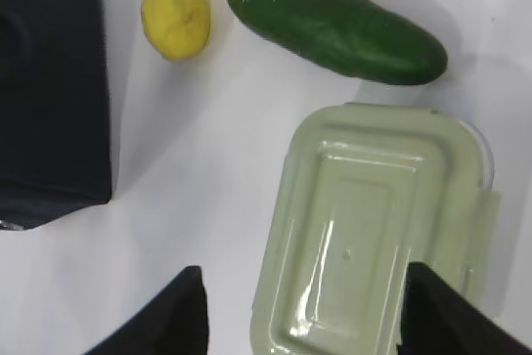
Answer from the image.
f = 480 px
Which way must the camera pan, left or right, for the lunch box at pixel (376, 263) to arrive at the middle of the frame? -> right
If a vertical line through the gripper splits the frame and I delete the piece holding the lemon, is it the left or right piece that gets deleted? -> left
